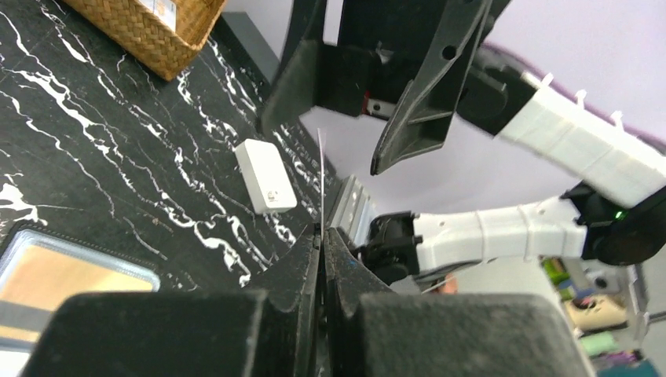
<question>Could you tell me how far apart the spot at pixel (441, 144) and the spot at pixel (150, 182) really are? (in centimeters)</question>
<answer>That's roughly 28 cm.</answer>
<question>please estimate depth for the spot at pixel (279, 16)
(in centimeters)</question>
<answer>Approximately 64 cm.</answer>
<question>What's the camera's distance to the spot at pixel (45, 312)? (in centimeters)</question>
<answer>21 cm from the camera.</answer>
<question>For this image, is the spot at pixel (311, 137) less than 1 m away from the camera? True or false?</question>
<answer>True.</answer>
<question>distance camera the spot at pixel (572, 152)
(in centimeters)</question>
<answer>The camera is 33 cm from the spot at pixel (572, 152).</answer>
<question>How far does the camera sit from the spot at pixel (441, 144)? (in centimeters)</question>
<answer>Looks like 23 cm.</answer>
